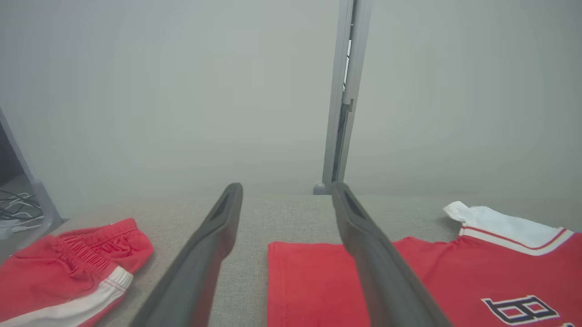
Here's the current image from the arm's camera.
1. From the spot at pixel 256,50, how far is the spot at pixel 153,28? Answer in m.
0.251 m.
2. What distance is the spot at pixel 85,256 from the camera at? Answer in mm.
207 mm.
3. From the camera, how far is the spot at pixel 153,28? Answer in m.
0.519 m.
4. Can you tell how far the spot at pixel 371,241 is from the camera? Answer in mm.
73 mm.
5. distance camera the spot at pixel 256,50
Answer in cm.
54.5 cm.
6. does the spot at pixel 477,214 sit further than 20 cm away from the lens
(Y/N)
Y.
